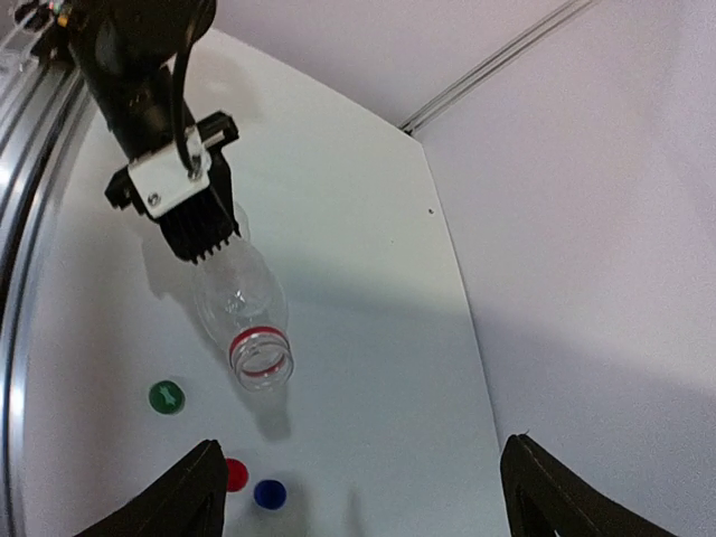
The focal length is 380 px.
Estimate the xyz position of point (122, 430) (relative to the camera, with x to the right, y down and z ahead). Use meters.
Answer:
(-0.200, 0.137, 0.259)

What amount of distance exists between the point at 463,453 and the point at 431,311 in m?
0.245

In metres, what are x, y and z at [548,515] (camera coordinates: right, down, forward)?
(0.042, 0.056, 0.066)

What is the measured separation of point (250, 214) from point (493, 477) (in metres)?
0.577

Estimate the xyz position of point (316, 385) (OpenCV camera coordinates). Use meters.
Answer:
(-0.050, 0.135, 0.421)

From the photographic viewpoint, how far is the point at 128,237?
13.18 inches

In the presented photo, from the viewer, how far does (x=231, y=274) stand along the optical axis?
0.203 meters

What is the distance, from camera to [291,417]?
0.380m

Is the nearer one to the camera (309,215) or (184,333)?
(184,333)

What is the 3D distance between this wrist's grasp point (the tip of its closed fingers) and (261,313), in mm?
118

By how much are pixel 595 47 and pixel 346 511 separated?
3.007 ft

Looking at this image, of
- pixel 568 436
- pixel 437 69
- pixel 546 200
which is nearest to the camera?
pixel 568 436

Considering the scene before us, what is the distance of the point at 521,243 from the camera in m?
0.683

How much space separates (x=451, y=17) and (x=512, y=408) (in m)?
0.792

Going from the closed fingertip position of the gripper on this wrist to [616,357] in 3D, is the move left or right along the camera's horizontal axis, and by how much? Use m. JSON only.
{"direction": "right", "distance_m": 0.411}

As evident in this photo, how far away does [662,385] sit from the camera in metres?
0.438

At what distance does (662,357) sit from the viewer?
448mm

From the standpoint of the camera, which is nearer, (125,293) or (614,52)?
(125,293)

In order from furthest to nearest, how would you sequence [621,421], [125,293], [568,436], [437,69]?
[437,69] → [568,436] → [621,421] → [125,293]

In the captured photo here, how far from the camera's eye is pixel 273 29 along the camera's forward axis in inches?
25.85

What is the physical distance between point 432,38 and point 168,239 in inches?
30.40

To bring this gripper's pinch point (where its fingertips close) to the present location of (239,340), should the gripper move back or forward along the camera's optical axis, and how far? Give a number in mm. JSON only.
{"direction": "forward", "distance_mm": 83}

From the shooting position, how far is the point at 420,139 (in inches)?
36.96

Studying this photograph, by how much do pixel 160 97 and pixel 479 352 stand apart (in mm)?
670

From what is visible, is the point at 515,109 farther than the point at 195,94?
Yes

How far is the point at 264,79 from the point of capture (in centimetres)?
60.0

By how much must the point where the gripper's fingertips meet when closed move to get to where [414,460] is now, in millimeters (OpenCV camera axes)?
(72, 208, 374)
